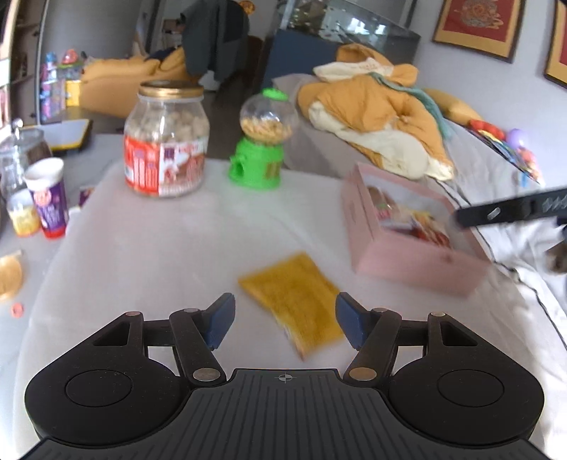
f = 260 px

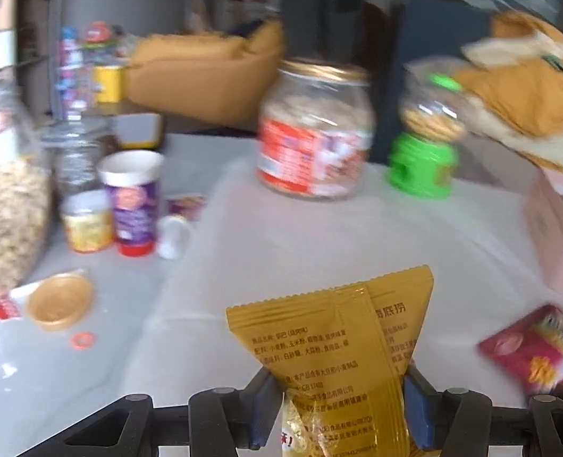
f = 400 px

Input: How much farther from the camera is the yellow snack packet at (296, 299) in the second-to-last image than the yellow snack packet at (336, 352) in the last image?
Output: 12.2 centimeters
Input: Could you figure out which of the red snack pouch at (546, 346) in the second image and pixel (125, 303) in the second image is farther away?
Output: pixel (125, 303) in the second image
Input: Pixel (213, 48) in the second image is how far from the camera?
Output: approx. 146.2 centimeters
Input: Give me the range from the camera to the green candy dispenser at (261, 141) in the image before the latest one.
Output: approx. 36.8 centimeters
